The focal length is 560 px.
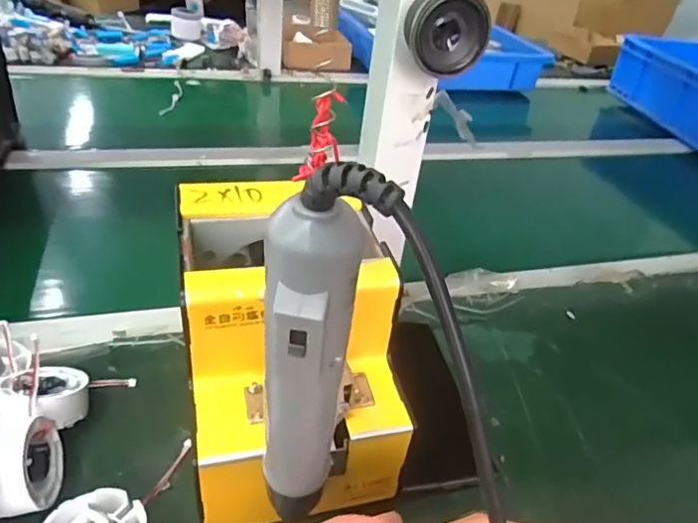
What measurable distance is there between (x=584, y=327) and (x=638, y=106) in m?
0.768

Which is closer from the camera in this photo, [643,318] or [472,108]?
[643,318]

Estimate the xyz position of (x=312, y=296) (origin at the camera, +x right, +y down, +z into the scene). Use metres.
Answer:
(-0.012, 0.011, 0.179)

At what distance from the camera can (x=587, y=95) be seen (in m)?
1.234

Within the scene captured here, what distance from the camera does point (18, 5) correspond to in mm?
1173

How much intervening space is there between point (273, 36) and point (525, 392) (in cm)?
82.6

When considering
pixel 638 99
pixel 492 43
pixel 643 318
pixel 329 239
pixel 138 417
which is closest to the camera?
pixel 329 239

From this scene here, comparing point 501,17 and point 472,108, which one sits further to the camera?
point 501,17

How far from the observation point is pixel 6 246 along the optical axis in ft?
2.152

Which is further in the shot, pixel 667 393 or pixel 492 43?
pixel 492 43

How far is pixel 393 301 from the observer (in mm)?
335

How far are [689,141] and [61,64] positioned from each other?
113.4 cm

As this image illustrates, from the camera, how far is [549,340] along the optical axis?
1.688ft

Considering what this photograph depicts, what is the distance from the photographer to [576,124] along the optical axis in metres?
1.283

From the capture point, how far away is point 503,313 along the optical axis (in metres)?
0.532

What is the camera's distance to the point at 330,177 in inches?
6.19

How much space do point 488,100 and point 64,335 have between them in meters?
0.996

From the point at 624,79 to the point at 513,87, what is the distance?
0.247 metres

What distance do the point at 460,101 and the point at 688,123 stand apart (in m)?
0.433

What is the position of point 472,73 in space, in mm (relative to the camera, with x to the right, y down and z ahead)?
(253, -383, 1133)

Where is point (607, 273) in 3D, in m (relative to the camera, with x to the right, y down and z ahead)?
(0.281, 0.013, 0.595)

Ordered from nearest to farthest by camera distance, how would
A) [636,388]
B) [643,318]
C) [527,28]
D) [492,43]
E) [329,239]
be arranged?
1. [329,239]
2. [636,388]
3. [643,318]
4. [492,43]
5. [527,28]

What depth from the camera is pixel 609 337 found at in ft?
1.713
